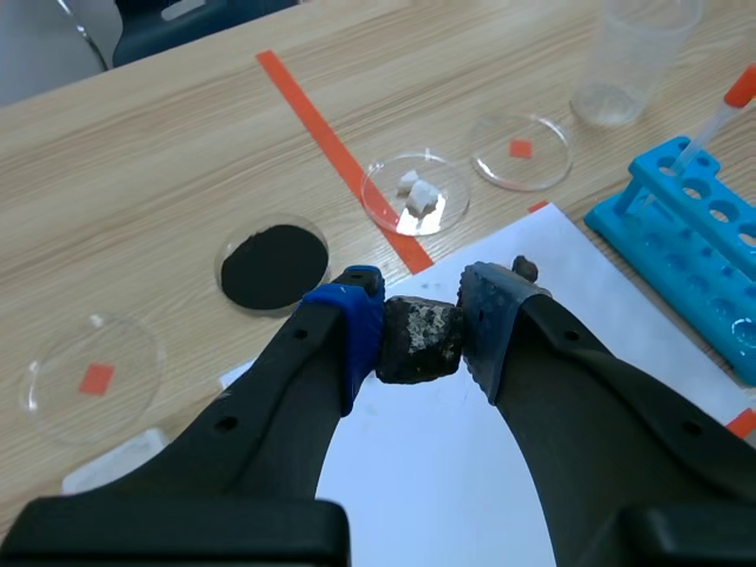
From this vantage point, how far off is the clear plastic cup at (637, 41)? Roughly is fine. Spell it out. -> thirty-six centimetres
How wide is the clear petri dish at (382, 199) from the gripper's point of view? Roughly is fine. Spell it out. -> nine centimetres
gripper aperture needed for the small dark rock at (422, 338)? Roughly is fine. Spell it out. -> two centimetres
